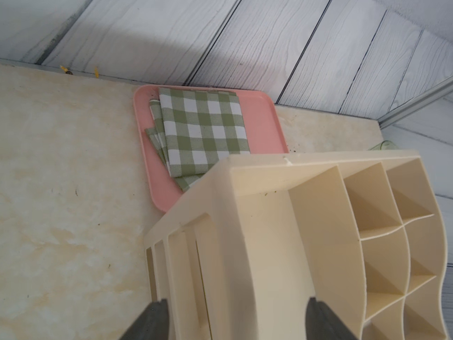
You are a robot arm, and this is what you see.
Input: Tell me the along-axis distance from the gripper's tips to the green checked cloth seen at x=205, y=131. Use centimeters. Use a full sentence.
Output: The axial distance from the jaws to the green checked cloth seen at x=205, y=131 is 35.2 cm.
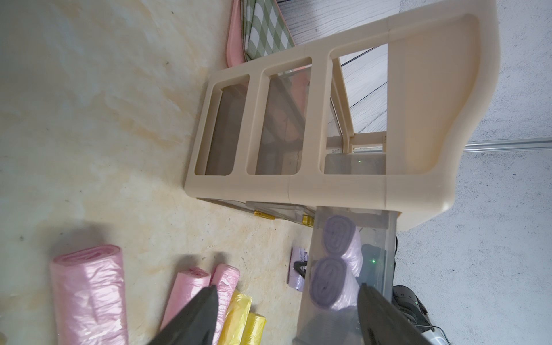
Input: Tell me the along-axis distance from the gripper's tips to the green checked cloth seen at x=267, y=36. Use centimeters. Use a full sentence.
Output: The axial distance from the jaws to the green checked cloth seen at x=267, y=36 is 38.1 cm.
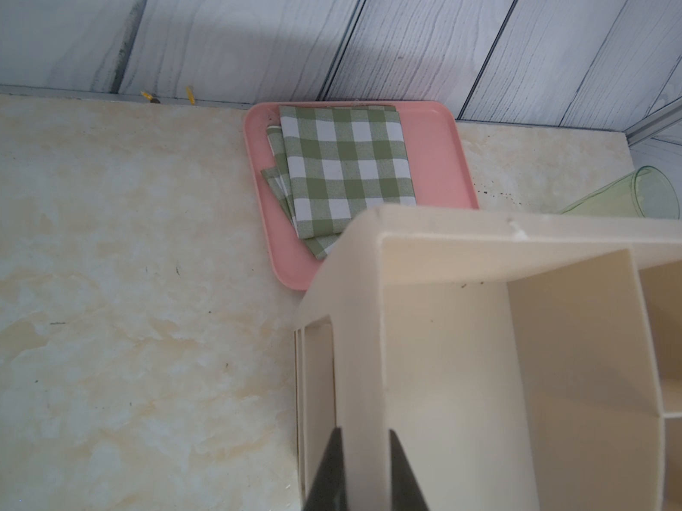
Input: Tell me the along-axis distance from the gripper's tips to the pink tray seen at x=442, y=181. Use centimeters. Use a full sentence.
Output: The axial distance from the jaws to the pink tray seen at x=442, y=181 is 36.6 cm.
